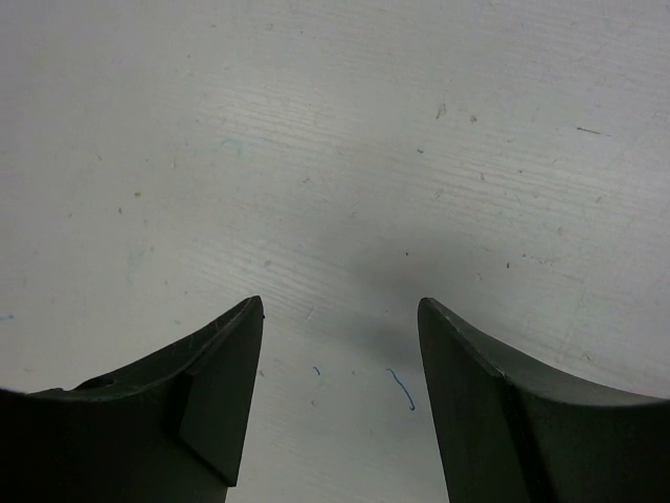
Find: distance between gripper tips and the blue fleck near [412, 408]. Tell me briefly. Measured at the fingertips, my distance to the blue fleck near [412, 408] is 86 millimetres.
